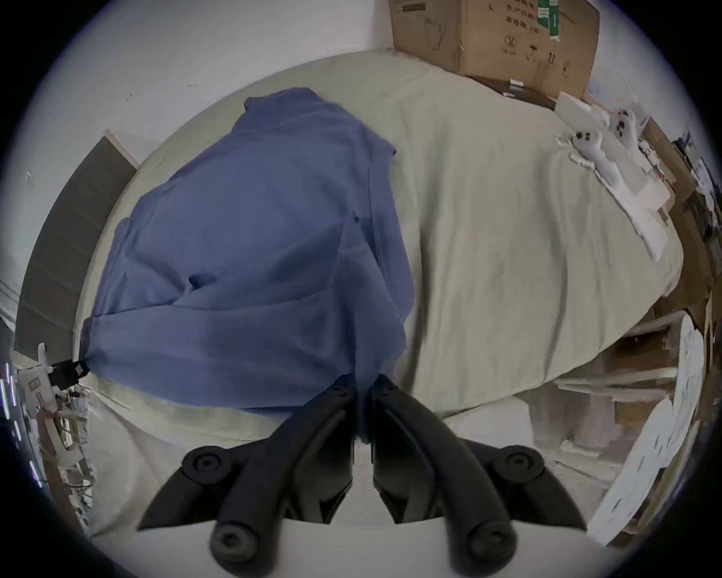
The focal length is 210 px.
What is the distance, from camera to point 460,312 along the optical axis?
0.408 ft

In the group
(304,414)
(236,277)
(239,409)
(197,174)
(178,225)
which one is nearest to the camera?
(304,414)

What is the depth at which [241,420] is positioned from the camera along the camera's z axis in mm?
121

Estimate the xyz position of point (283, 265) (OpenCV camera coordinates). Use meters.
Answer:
(-0.058, -0.018, 0.152)

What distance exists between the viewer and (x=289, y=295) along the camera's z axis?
14.6 cm

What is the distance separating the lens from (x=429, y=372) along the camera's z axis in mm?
115

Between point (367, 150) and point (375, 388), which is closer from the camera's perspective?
point (375, 388)

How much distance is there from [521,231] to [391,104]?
262mm

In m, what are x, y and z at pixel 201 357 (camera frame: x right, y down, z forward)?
(-0.124, 0.053, 0.130)

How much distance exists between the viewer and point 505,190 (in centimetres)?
15.4

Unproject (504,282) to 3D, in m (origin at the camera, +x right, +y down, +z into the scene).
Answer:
(0.099, -0.005, 0.126)

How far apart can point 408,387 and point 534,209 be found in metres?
0.185

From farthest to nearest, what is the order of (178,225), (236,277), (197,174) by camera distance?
(197,174) > (178,225) > (236,277)

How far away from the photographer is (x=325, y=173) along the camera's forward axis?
178mm

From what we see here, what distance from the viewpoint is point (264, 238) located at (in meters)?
0.162

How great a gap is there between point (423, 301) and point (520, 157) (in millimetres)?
217

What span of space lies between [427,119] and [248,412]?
36.0cm

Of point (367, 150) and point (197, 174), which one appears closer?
point (367, 150)

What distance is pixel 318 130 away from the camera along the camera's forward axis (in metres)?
0.210

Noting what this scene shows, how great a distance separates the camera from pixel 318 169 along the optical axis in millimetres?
181

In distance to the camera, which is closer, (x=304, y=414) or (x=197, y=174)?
(x=304, y=414)

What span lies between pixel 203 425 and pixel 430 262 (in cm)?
21.9
